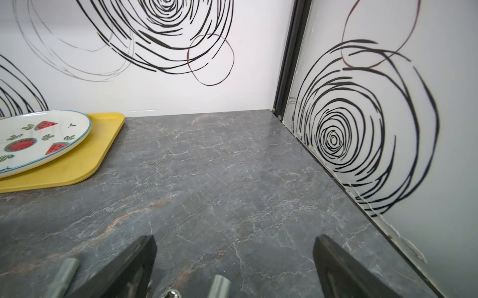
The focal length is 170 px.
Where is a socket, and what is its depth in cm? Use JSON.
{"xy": [218, 285], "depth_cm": 15.5}
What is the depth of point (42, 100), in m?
0.40
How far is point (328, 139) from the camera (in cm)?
37.3
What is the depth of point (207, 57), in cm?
43.3
